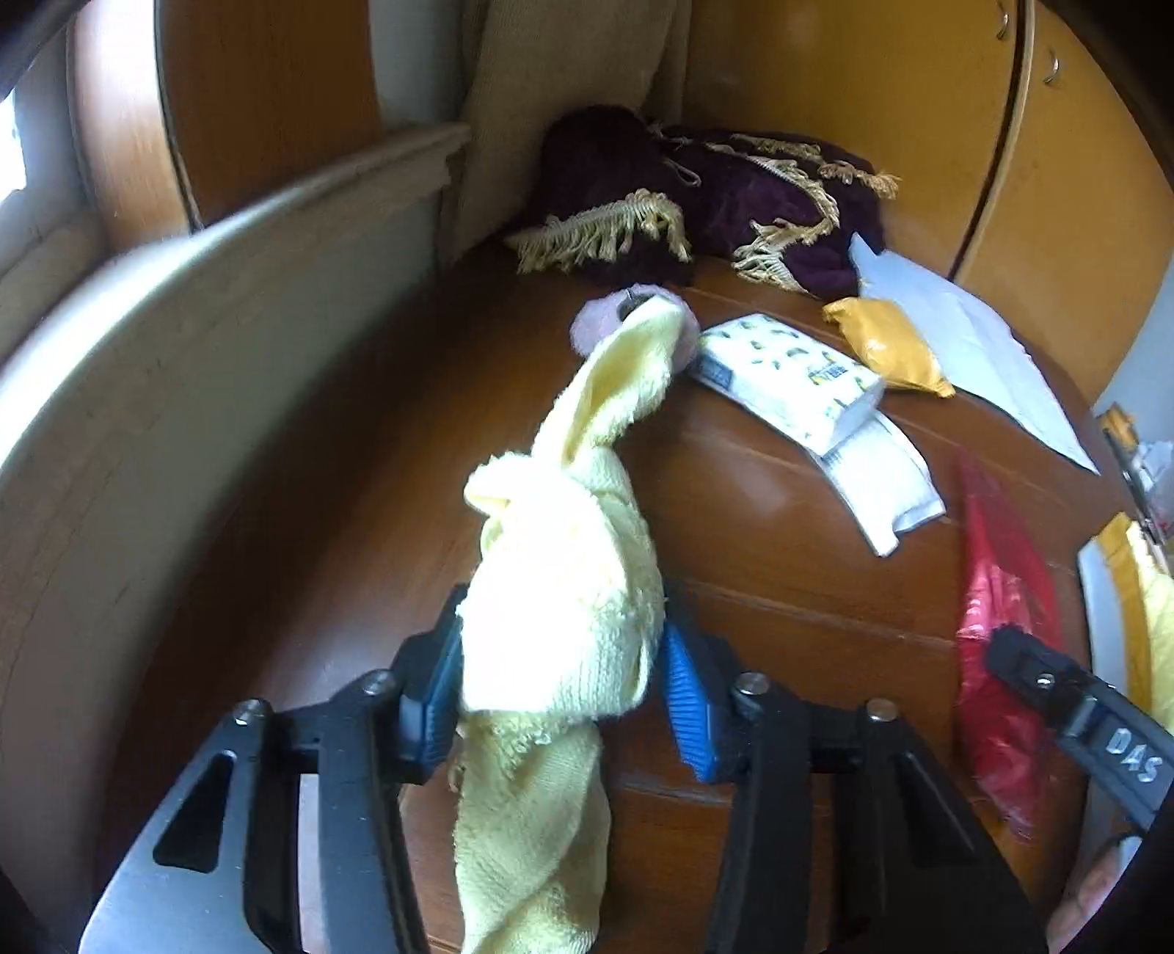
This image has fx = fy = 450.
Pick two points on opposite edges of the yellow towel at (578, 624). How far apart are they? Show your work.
Actual size: about 4.6 cm
Opposite edges: (457, 610), (661, 634)
Size in pixels = sqrt((661 - 457)^2 + (634 - 610)^2) = 205 px
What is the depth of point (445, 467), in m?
0.16
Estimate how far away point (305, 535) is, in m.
0.14
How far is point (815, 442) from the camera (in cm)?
15.3
